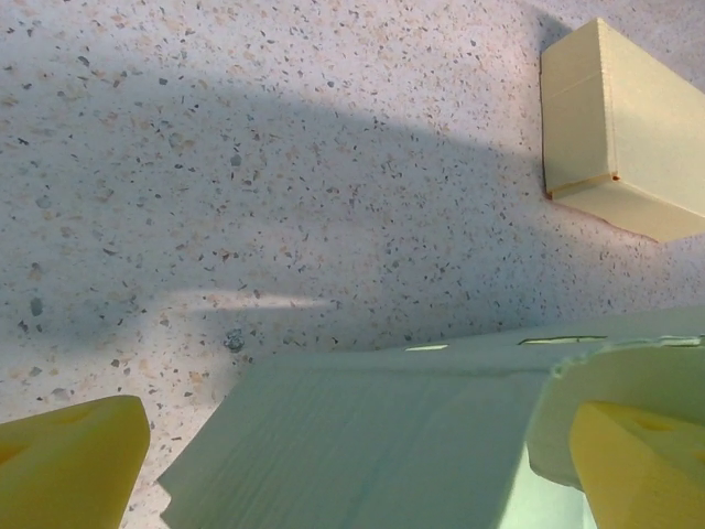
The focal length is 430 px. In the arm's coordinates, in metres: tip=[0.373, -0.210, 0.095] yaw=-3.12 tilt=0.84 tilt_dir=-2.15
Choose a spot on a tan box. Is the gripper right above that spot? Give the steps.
Tan box: pixel (622, 120)
Spot straight below the gripper: (257, 393)
Offset right in the image ~ 0.201 m
Offset up in the image ~ 0.146 m
Image right, in the arm's axes = (cos(yaw), sin(yaw)) = (cos(-3.12), sin(-3.12)) = (-1.000, -0.022)
Image up, in the arm's axes = (-sin(yaw), cos(yaw)) = (0.022, -1.000)
Move = offset right * image right + offset up * image up = 0.201 * (-1.000, -0.022) + 0.146 * (0.022, -1.000) = (-0.198, -0.150) m
Target = tip + move = (0.373, -0.210) + (-0.198, -0.150) = (0.175, -0.360) m
Distance to move = sqrt((-0.198)**2 + (-0.150)**2) = 0.248 m
Lined up (within 0.02 m)? 0.248 >= 0.02, so no
